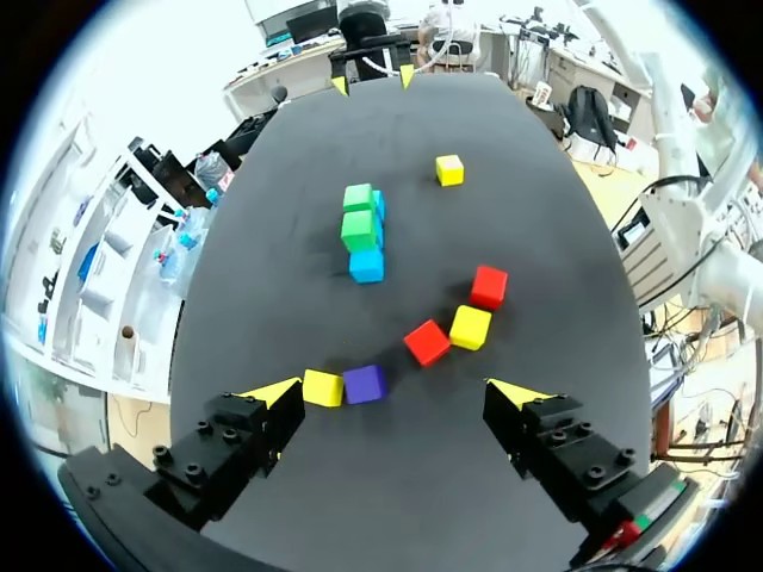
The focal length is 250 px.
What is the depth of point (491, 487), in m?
0.173
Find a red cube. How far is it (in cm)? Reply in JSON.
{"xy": [489, 288], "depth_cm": 22.5}
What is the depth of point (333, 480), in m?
0.197
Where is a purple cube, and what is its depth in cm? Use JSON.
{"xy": [364, 384], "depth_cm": 20.7}
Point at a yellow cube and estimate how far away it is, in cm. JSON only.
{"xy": [470, 327], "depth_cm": 21.3}
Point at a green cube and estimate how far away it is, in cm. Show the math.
Location: (359, 229)
Endpoints: (356, 212), (360, 250)
Size in the image = √((360 − 356)² + (250 − 212)²) = 38 px
True size ≈ 3.9 cm
Depth = focal length × true size ÷ size in the image = 250 × 3.9 ÷ 38 = 25.7 cm
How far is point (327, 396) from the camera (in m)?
0.206
